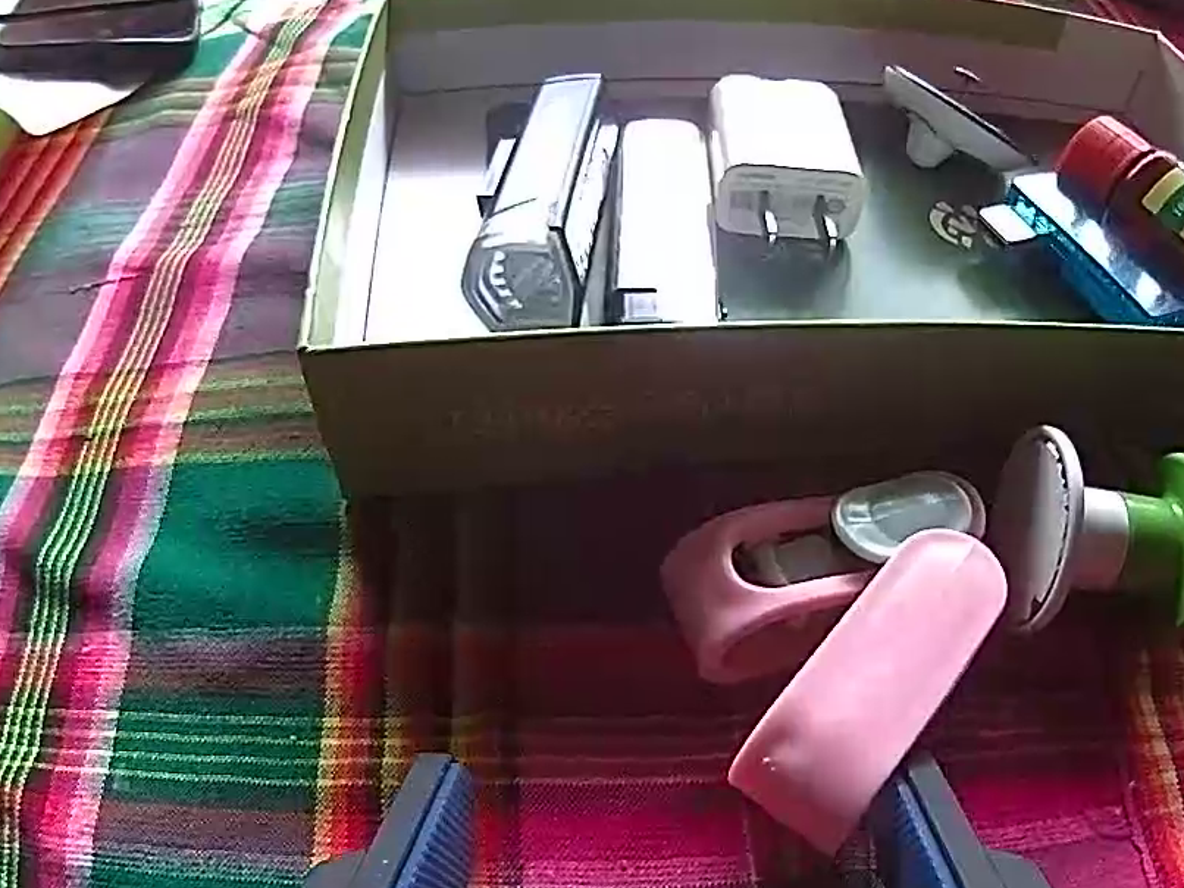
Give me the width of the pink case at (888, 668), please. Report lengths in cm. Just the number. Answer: 1.7
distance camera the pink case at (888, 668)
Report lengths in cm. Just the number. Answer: 11.6
